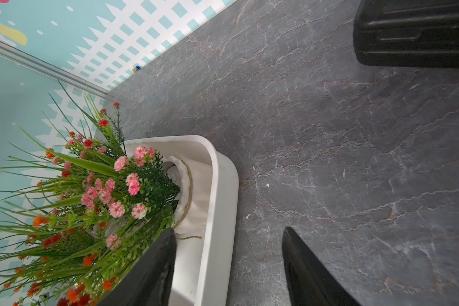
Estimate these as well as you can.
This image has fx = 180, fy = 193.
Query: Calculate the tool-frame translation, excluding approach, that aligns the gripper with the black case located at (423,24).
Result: 143 millimeters to the right; 99 millimeters up.
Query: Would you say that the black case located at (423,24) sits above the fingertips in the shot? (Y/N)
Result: Y.
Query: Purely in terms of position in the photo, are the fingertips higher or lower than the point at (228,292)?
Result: Higher.
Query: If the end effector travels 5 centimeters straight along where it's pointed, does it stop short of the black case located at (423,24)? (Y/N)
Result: Y.
